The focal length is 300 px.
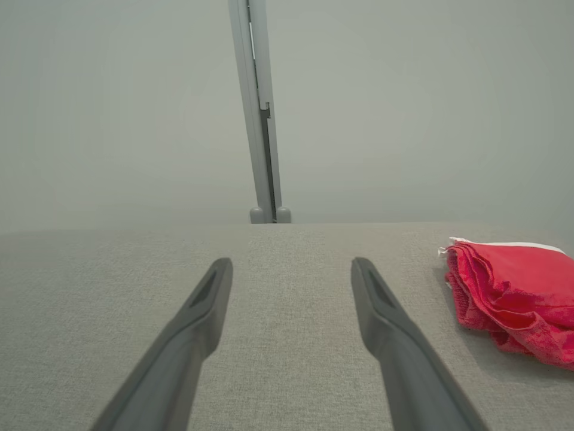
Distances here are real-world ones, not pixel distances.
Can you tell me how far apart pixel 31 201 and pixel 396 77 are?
1.048 metres

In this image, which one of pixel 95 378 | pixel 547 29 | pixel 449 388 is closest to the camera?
pixel 449 388

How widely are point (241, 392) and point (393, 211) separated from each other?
0.654m

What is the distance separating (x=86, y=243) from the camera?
46.5 cm

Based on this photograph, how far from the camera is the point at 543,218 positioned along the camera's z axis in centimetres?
73.8

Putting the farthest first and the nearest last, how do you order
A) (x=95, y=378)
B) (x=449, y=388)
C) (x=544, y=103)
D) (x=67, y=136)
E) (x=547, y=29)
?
(x=67, y=136), (x=544, y=103), (x=547, y=29), (x=95, y=378), (x=449, y=388)

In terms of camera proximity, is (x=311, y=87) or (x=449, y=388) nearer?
(x=449, y=388)

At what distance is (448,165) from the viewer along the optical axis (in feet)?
2.309

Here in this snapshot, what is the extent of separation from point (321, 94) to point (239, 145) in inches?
8.87

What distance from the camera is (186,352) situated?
0.223ft

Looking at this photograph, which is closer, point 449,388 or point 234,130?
point 449,388

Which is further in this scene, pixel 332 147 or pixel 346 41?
pixel 332 147

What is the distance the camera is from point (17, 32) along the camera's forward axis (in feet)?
2.155

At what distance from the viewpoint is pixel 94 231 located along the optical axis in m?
0.513

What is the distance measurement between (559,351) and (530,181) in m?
0.656

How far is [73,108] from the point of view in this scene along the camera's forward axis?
729 mm

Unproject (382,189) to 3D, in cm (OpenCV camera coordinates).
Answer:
(23.9, -6.4, 75.0)

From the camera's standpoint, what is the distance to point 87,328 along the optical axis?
0.291 meters

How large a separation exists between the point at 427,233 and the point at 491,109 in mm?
402

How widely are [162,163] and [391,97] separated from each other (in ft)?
1.878

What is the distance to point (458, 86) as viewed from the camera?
2.047 ft

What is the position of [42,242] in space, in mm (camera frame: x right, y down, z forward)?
(-418, 45, 492)

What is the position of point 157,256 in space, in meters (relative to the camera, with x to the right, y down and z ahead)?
(-0.181, 0.057, 0.406)
